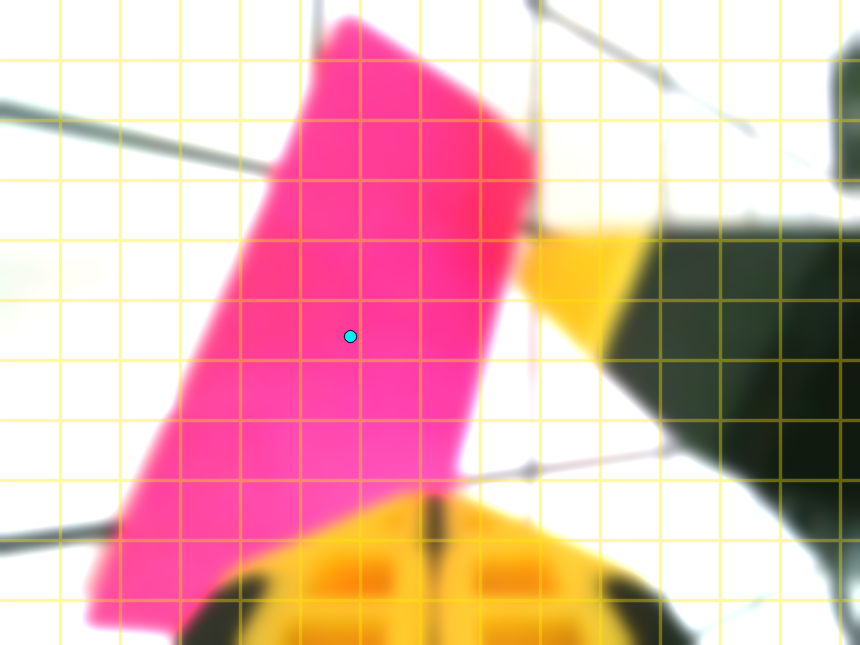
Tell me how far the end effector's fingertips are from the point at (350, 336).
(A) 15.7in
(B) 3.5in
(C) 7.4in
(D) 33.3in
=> B
